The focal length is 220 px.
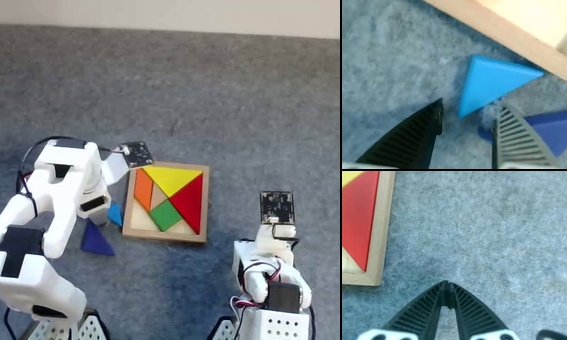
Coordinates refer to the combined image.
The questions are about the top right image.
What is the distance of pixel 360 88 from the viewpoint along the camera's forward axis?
111mm

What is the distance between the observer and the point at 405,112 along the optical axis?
119 millimetres

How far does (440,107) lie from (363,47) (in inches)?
1.88

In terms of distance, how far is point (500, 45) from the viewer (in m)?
0.102

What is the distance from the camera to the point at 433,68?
10.6 centimetres

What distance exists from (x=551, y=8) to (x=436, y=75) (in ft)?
0.195

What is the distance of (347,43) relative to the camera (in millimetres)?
99

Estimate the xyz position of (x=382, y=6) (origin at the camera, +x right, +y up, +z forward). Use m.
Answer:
(-0.031, 0.033, 0.091)

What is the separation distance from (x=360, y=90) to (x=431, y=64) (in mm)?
40

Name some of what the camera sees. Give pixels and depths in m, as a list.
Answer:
- dark blue triangle (562, 122): 0.115 m
- light blue triangle (490, 83): 0.104 m

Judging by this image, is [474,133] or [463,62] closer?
[463,62]

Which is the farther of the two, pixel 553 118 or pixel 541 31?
pixel 553 118

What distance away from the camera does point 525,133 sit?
0.097 metres

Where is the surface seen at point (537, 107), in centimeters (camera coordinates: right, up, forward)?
(4.5, -1.2, 12.0)

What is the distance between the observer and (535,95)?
0.117 m

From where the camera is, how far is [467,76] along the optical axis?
105 millimetres

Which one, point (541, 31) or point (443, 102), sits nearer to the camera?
point (541, 31)
